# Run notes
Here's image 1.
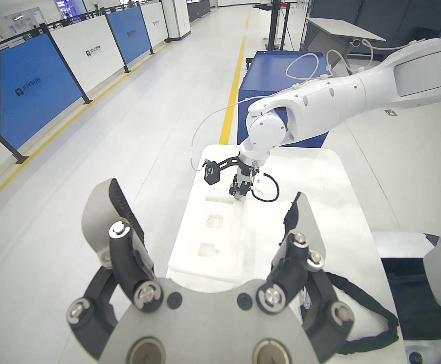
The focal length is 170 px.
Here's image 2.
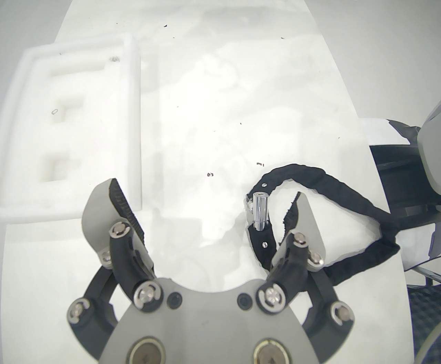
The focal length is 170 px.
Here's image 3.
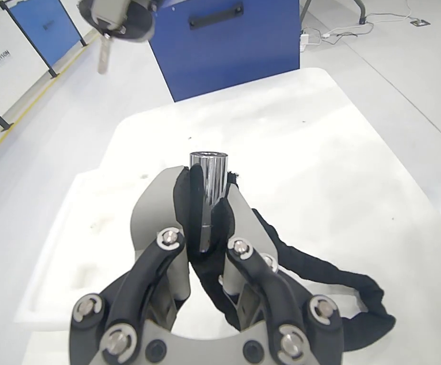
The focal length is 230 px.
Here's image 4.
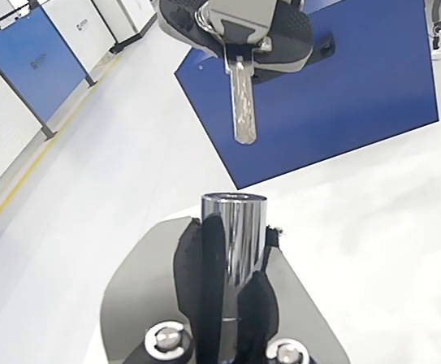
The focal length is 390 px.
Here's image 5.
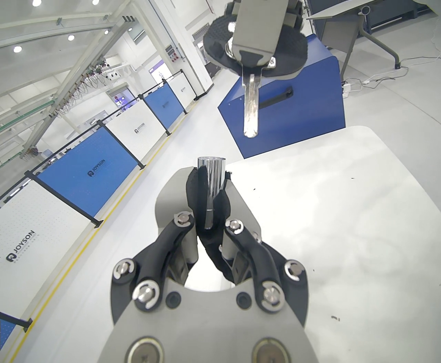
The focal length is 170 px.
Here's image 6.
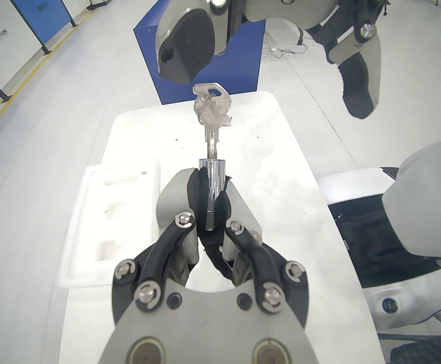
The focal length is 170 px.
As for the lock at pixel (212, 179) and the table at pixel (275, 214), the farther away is the table.
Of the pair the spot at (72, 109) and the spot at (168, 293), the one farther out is the spot at (72, 109).
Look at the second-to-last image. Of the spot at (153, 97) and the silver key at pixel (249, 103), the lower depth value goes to the silver key at pixel (249, 103).
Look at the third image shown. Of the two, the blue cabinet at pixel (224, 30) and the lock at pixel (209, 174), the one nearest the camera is the lock.
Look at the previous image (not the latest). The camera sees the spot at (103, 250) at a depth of 1.97 metres.
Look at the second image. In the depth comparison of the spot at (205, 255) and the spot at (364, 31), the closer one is the spot at (205, 255).
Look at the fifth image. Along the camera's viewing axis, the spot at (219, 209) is 0.11 metres out.
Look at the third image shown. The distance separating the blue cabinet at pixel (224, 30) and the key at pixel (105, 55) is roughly 0.53 metres.
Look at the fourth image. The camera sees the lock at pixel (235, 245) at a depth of 0.11 metres.
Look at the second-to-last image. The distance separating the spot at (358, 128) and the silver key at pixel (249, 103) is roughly 0.61 metres.
